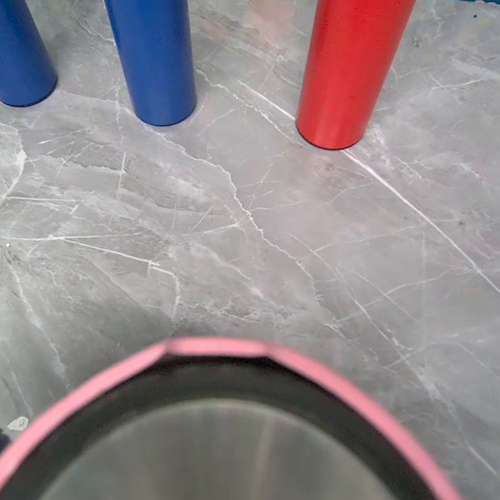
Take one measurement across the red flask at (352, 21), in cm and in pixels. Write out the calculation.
True size: about 5.8 cm
Edges: (316, 8), (401, 39)
Size in the image = sqrt((401 - 316)^2 + (39 - 8)^2) = 90 px
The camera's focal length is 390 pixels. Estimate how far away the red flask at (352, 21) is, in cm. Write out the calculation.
Distance = focal length * true size / size in the image = 390 * 5.8 / 90 = 25.1 cm
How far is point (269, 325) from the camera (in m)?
0.284
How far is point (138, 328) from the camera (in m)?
0.288
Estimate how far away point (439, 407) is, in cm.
25.3
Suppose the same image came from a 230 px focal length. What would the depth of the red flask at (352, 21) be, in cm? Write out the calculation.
Distance = focal length * true size / size in the image = 230 * 5.8 / 90 = 14.8 cm
